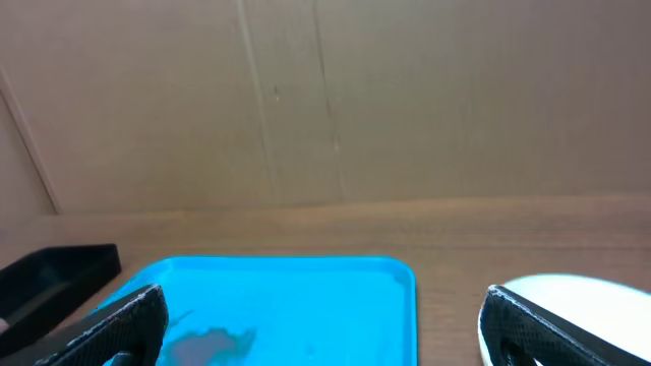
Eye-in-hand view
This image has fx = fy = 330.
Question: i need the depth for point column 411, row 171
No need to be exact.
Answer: 621 millimetres

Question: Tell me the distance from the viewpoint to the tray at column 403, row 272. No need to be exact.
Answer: 412 millimetres

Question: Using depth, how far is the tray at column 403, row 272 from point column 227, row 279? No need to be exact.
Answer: 251 millimetres

